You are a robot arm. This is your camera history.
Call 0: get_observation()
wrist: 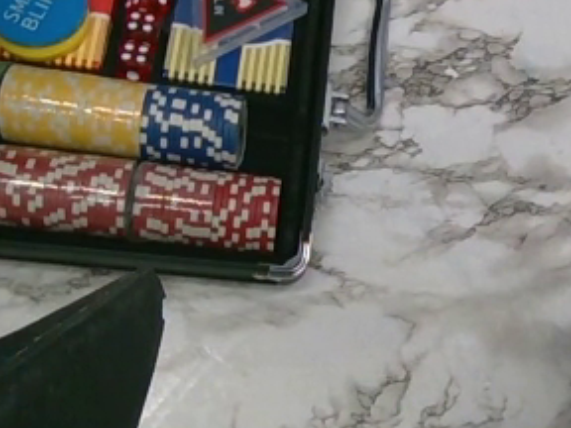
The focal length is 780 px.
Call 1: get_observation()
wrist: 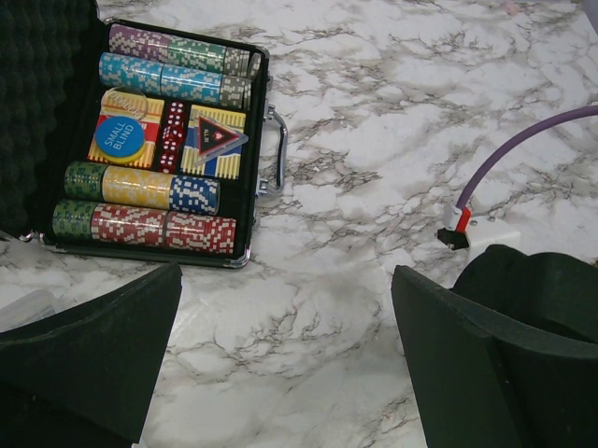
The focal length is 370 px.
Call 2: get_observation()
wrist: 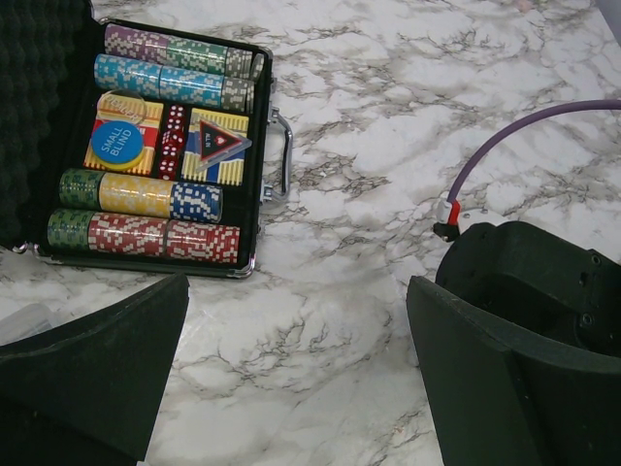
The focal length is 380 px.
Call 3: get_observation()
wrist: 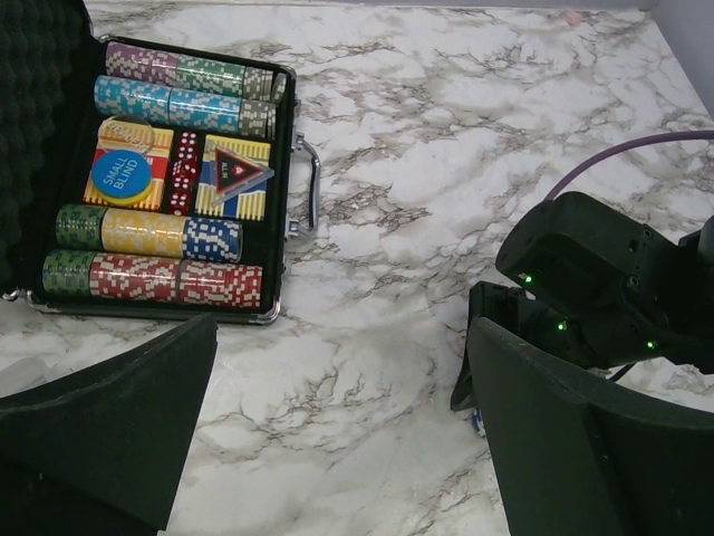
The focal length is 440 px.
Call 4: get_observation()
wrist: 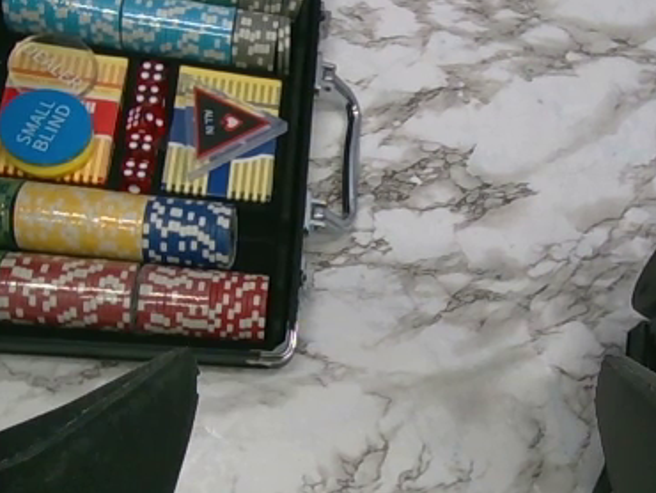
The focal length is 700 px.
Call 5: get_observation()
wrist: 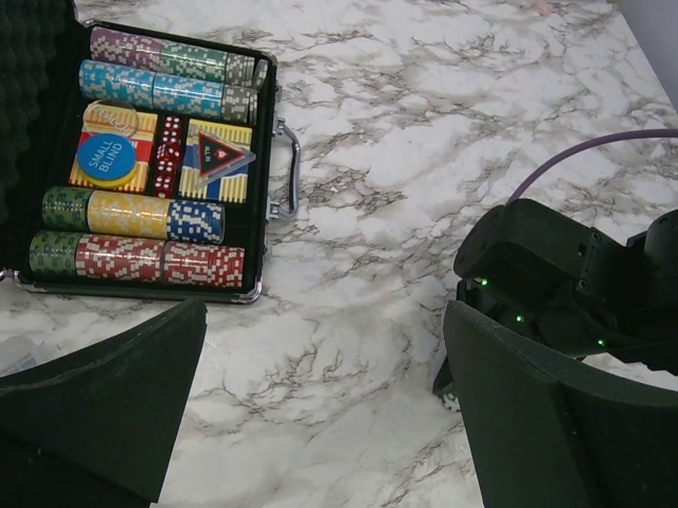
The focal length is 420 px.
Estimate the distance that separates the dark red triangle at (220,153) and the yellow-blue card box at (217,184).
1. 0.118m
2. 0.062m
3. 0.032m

3. 0.032m

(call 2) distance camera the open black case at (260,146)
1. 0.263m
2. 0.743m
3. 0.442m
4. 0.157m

3. 0.442m

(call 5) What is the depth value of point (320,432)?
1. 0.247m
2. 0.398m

2. 0.398m

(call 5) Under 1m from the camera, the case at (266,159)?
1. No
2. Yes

2. Yes

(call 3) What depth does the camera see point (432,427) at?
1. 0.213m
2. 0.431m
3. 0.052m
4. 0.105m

2. 0.431m

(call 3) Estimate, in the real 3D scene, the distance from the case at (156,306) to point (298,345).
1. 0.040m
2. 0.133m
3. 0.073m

2. 0.133m

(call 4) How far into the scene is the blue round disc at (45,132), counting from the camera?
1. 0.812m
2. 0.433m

2. 0.433m

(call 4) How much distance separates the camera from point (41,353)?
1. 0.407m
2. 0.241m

1. 0.407m

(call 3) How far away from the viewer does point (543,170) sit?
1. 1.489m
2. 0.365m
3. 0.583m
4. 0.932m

3. 0.583m

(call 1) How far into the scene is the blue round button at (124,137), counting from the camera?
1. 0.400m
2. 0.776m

1. 0.400m

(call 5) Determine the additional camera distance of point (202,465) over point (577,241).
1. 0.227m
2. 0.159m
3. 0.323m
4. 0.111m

4. 0.111m

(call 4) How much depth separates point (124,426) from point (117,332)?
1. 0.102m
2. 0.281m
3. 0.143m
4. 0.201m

2. 0.281m

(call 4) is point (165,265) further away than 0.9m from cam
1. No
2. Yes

1. No

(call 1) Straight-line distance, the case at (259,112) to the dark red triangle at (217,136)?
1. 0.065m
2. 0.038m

1. 0.065m

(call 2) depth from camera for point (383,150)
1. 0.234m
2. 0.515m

2. 0.515m

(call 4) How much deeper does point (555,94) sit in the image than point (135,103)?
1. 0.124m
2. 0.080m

2. 0.080m

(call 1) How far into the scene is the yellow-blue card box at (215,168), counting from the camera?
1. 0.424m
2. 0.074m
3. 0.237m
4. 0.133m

1. 0.424m

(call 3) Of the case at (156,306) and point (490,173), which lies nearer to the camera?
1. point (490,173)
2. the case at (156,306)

2. the case at (156,306)

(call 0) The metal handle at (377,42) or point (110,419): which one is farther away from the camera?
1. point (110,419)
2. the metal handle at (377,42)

2. the metal handle at (377,42)

